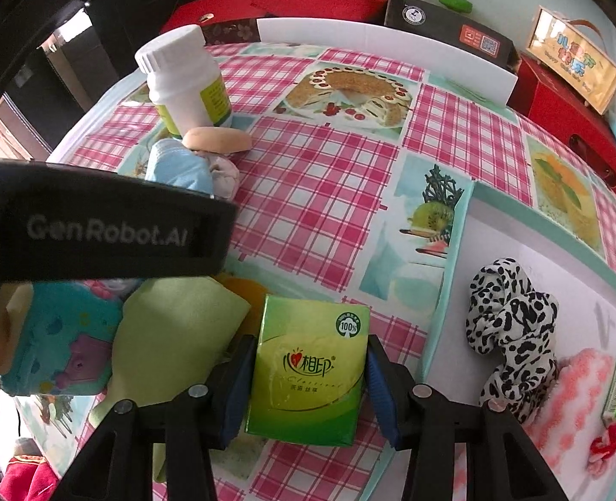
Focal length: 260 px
- the spot at column 367, row 327 z distance from camera: 10.4 cm
- the spot at column 494, row 209 / the spot at column 109, row 374 distance: 26.4 cm
- point-to-point distance the spot at column 228, row 464–the spot at column 367, row 327: 10.4 cm
- 3D distance between the spot at column 222, row 390 and the spot at column 128, row 150: 25.9 cm
- the spot at column 456, row 214 depth estimate: 13.9 cm
- foreground pick, the spot at column 128, row 150 vs the spot at column 222, row 390: the spot at column 222, row 390
